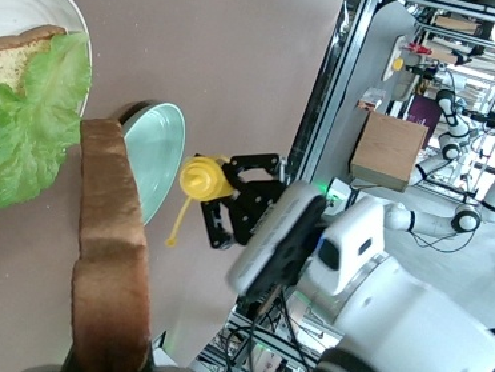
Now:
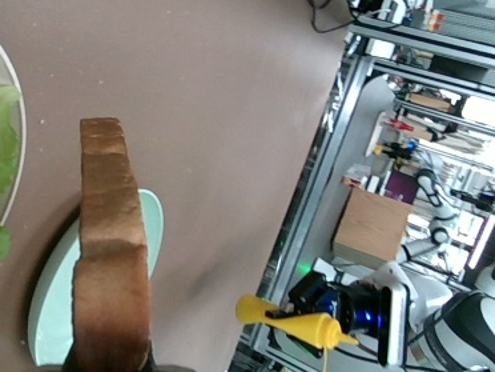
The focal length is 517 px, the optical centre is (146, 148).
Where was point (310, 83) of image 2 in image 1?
[314, 14]
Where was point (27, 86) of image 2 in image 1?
[91, 30]
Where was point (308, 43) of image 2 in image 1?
out of view
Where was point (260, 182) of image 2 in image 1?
[269, 103]
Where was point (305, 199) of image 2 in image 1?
[319, 121]
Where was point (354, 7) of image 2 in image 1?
out of view
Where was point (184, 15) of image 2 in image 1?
out of view
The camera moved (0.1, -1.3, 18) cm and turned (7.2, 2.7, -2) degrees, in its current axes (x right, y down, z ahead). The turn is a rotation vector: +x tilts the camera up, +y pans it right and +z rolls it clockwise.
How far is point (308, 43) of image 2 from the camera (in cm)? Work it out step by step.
In image 1: out of view, so can't triangulate
Depth by eye ≈ 99.1 cm
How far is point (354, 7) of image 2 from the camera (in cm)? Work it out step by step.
In image 1: out of view, so can't triangulate
Depth by eye ≈ 123.4 cm
